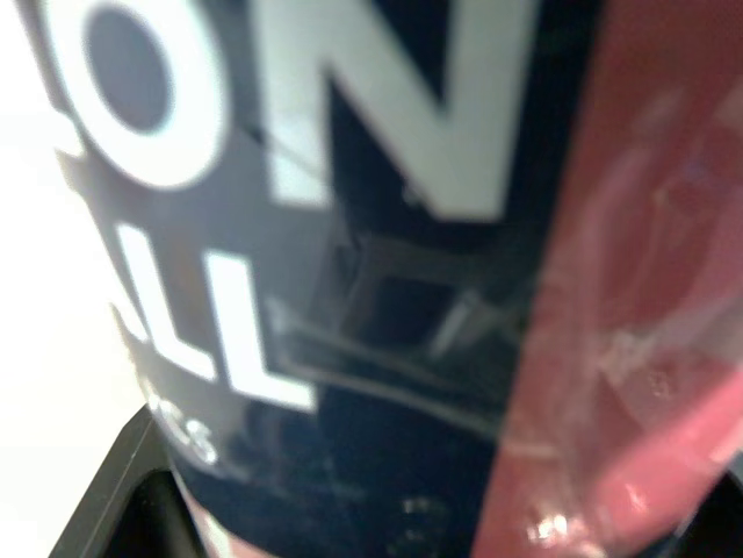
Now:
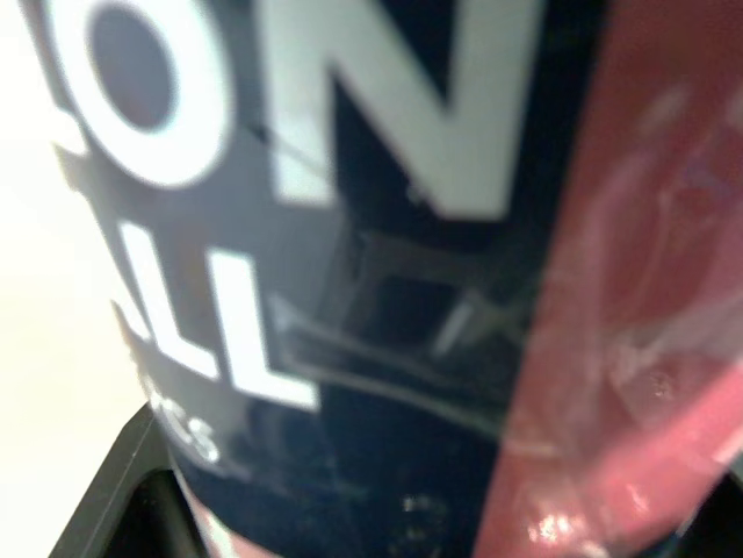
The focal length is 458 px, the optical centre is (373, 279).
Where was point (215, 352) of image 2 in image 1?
[212, 354]
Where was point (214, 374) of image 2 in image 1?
[211, 376]
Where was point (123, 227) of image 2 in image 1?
[120, 229]
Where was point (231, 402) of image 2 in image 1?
[229, 404]
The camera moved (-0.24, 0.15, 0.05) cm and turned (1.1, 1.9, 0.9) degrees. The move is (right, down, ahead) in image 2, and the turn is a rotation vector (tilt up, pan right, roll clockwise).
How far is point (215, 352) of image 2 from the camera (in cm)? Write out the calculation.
Match in image 1: (212, 354)
Lens distortion: small
Corrected for the turn = (212, 354) rotated by (-1.1, -1.9, -0.9) degrees = (195, 367)
Shift in x = 195 - 215 = -20 px
Pixels from centre = 195 - 373 = -178 px
Depth = (focal length * move right - pixels from centre * move ahead) / shift = (458 * (-0.24) - (-178) * 0.05) / (-20) = (-109.92 - (-8.9)) / (-20) = -101.02 / (-20) = 5.1 cm
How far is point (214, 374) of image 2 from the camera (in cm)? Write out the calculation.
Match in image 1: (211, 376)
Lens distortion: small
Corrected for the turn = (211, 376) rotated by (-1.1, -1.9, -0.9) degrees = (195, 389)
Shift in x = 195 - 214 = -19 px
Pixels from centre = 195 - 373 = -178 px
Depth = (focal length * move right - pixels from centre * move ahead) / shift = (458 * (-0.24) - (-178) * 0.05) / (-19) = (-109.92 - (-8.9)) / (-19) = -101.02 / (-19) = 5.3 cm
